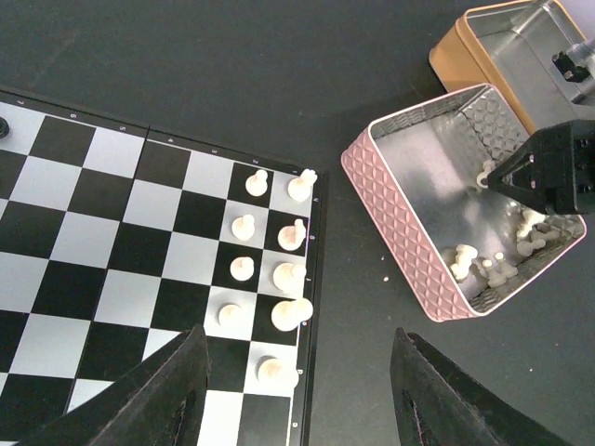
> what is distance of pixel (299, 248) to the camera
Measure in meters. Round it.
0.27
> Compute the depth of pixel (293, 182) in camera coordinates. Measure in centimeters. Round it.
28
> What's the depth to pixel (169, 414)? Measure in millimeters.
73
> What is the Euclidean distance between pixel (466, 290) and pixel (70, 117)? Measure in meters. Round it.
0.34
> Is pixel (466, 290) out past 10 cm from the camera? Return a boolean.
true
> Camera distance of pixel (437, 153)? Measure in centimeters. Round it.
36
